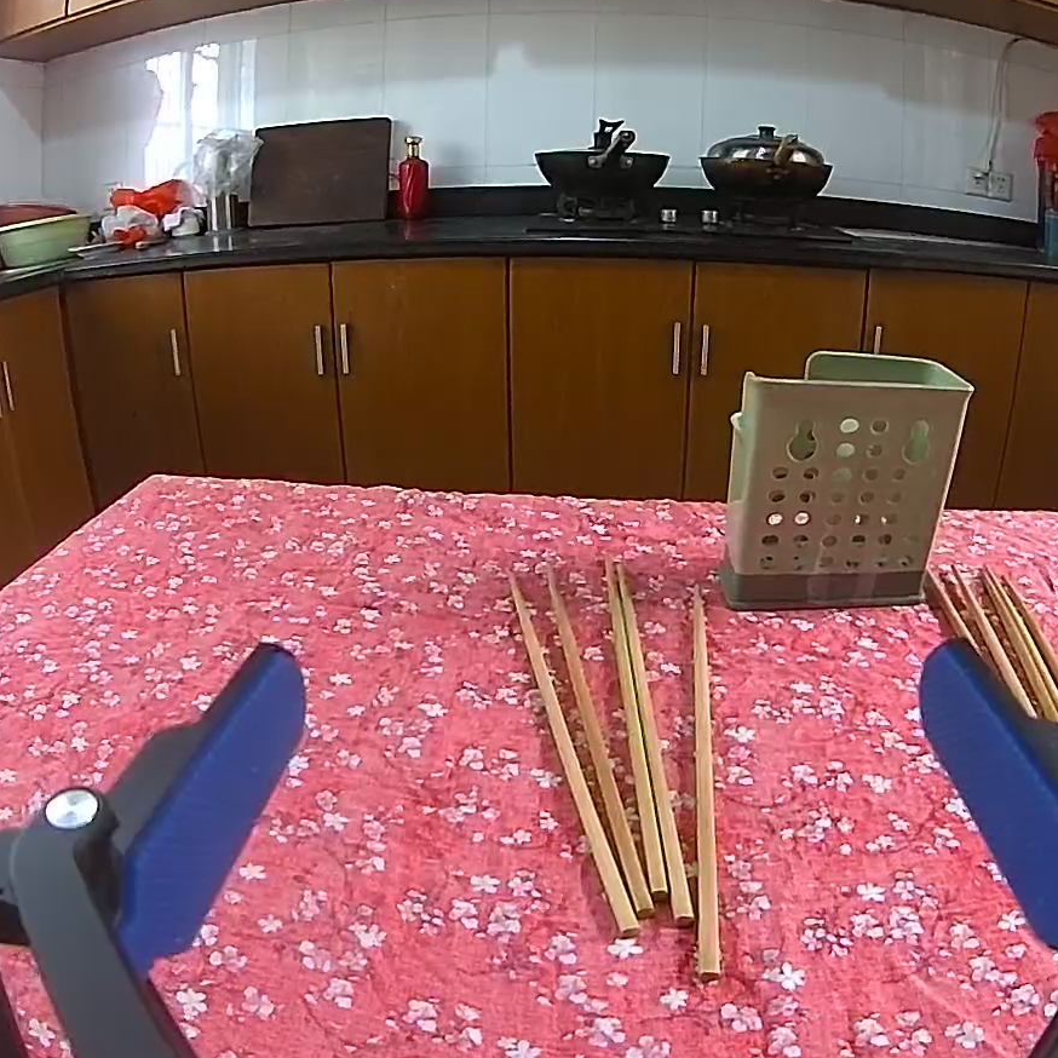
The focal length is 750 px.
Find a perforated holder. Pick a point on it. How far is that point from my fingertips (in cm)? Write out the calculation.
Where the fingertips would meet: pixel (614, 639), depth ≈ 13.1 cm
Perforated holder: pixel (843, 488), depth ≈ 40.1 cm
Ahead = object depth - fingertip depth = 40.1 - 13.1 = 27.0 cm
Right of the fingertips ≈ 12.6 cm
Down from the fingertips ≈ -1.1 cm
Straight-line distance = √(ahead² + right² + down²) = √(27.0² + 12.6² + (-1.1)²) = 29.8 cm
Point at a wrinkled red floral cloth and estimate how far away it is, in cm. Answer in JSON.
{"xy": [326, 624], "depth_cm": 39.1}
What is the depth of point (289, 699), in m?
0.103
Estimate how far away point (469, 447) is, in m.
1.573
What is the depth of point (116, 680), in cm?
31.5
